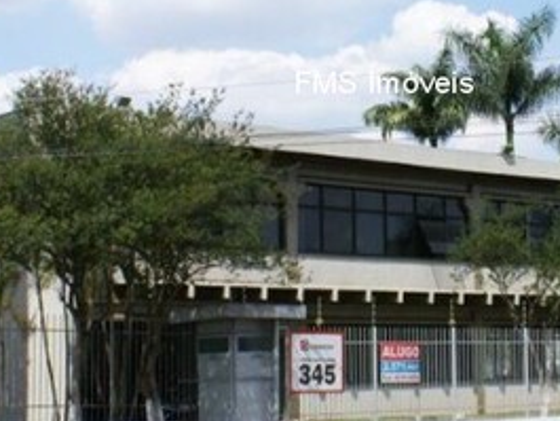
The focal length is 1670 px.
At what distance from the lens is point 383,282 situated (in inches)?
1749

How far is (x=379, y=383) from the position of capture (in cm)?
3323

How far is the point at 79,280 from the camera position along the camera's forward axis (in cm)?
3046

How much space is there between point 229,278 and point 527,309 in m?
11.4

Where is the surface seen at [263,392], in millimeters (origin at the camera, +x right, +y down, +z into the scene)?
(-303, 3382, 31403)

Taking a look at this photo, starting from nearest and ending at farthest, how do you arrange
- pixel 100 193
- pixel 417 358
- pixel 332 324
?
pixel 100 193 < pixel 417 358 < pixel 332 324

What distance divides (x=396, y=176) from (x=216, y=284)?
8112 mm

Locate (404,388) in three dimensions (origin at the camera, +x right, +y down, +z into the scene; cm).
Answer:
(255, 361, 3411)

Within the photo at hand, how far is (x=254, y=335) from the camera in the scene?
31365mm

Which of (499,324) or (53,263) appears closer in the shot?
(53,263)

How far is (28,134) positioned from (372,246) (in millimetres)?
17454

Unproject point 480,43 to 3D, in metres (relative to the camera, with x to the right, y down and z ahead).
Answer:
(6.72, -5.58, 55.42)

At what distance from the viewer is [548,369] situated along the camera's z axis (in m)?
38.0

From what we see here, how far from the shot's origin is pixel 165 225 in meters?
28.8

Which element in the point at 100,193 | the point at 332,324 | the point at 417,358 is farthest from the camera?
the point at 332,324

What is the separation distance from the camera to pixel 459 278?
45561 millimetres

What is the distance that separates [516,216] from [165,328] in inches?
611

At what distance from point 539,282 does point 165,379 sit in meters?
14.1

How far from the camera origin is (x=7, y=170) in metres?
28.7

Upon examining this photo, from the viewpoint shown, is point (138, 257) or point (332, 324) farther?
point (332, 324)

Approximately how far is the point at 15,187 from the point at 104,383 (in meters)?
6.21

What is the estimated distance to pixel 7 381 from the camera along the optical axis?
31697 mm

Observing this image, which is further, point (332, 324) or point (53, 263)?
point (332, 324)
